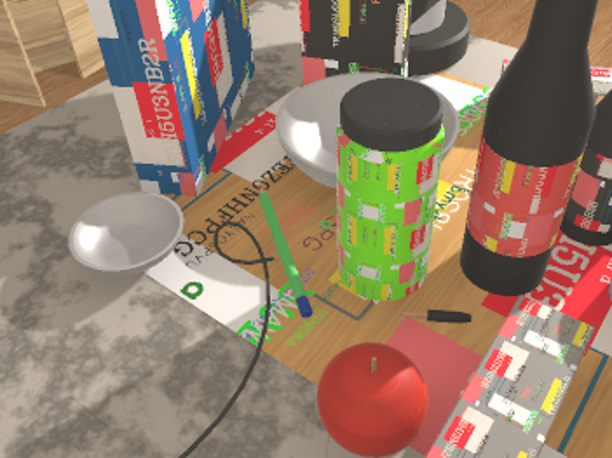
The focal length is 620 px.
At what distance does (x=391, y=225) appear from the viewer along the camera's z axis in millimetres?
377

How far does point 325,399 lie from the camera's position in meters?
0.334

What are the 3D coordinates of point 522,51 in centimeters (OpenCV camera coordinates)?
(11.8, -9.7, 33.4)

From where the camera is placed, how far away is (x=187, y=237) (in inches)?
19.28

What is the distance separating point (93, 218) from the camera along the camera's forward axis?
19.12 inches

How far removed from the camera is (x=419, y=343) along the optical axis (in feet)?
1.338

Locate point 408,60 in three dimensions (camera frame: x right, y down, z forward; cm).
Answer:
(10.6, -17.5, 63.3)

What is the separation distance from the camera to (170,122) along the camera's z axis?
473 mm

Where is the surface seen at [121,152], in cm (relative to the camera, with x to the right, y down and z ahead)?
(-17.3, -7.2, 57.7)

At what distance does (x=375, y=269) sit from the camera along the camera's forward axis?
15.99 inches

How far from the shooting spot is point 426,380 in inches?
15.28

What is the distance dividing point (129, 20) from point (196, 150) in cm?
12.4

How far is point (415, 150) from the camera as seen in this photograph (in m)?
0.346
